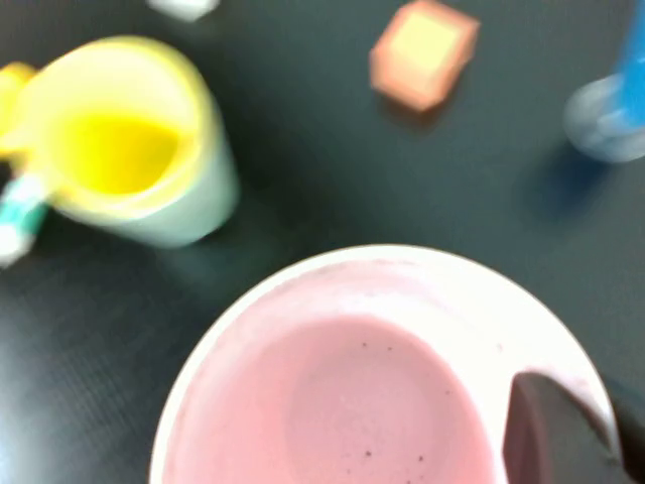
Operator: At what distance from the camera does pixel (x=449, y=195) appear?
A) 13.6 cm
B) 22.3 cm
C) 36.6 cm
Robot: C
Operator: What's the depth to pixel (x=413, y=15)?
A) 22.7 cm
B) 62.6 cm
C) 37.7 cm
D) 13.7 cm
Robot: C
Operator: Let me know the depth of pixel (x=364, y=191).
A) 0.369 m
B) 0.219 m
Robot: A
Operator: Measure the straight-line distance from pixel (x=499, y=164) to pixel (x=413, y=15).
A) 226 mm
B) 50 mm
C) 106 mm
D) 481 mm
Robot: C
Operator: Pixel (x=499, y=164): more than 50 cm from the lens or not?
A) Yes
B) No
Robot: B
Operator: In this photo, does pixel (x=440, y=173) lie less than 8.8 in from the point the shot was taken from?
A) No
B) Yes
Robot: A
